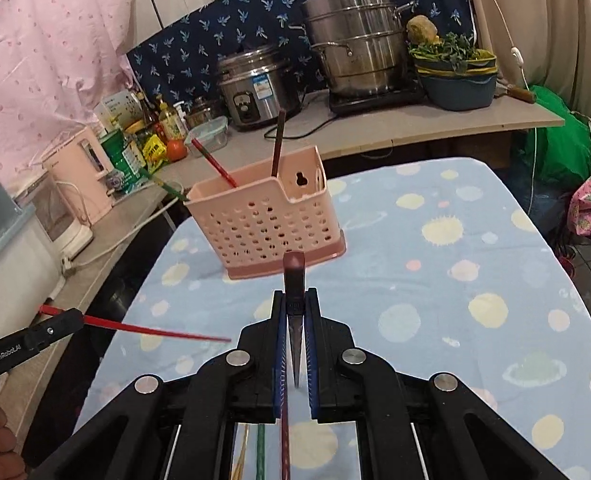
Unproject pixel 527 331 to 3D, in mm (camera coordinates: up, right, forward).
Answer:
(-99, 239, 226)

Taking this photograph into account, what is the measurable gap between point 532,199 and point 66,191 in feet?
4.574

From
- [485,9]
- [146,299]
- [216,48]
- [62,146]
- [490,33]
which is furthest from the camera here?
[216,48]

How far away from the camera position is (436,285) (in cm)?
31.7

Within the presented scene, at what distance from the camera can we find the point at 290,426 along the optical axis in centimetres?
25.0

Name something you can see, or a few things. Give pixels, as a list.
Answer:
- dark maroon chopstick [294, 284]
- red chopstick [153, 332]

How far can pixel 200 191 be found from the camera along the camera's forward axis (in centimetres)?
41.8

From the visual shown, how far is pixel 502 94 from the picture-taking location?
0.655 m

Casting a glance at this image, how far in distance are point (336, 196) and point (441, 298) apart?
28.9 cm

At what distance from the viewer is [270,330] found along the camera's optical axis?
96mm

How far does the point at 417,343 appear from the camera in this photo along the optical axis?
0.274 m

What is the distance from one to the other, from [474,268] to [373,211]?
0.650ft

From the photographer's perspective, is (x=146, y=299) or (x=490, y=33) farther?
(x=490, y=33)

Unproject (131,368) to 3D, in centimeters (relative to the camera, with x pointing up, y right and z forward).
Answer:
(-19.3, -24.3, 36.2)

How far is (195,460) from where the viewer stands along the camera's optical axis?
45mm

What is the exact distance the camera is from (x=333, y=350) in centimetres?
8.6

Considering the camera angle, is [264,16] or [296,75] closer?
[264,16]

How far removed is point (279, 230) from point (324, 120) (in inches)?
21.12
